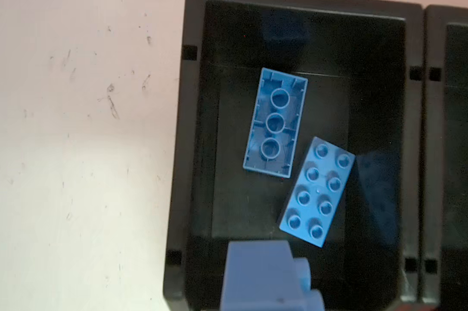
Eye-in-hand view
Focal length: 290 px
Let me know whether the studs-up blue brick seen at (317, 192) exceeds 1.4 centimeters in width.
Yes
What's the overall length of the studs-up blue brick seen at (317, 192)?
I'd put the studs-up blue brick seen at (317, 192) at 6.4 centimeters.
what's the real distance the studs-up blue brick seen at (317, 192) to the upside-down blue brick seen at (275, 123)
roughly 5.2 centimeters
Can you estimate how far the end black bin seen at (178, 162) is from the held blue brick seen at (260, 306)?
Around 8.3 centimeters.
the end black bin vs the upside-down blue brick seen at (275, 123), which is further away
The upside-down blue brick is farther.
